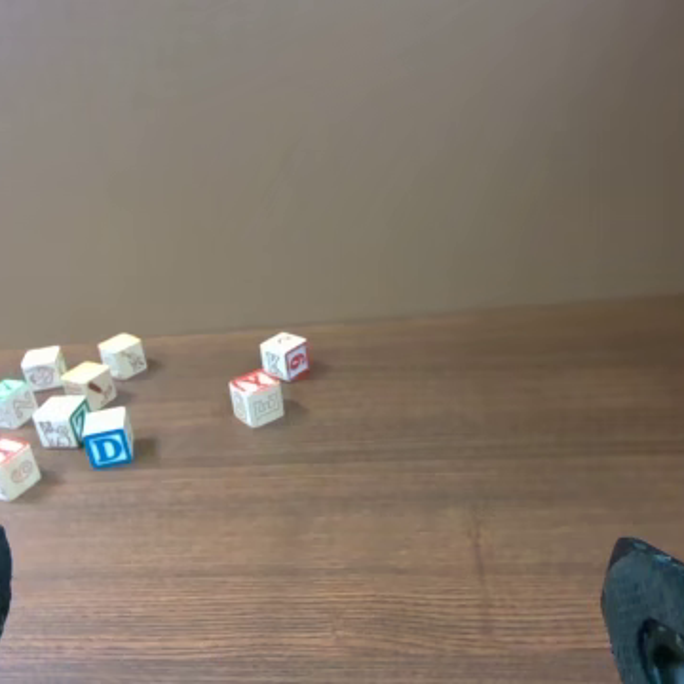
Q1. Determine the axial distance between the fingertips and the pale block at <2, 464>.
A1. It's 26.8 cm.

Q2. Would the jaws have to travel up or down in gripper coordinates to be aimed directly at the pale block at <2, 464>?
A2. To aim directly at the pale block at <2, 464>, the end effector must shift, in its own frame, down.

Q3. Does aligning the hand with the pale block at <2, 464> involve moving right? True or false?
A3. false

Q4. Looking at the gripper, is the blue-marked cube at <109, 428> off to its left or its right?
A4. Left, judging by the image.

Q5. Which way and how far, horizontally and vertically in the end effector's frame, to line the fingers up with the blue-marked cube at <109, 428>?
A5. Go 14.3 cm to the left and 16.7 cm down.

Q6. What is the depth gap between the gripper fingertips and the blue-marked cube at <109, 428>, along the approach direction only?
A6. 29.9 cm ahead.

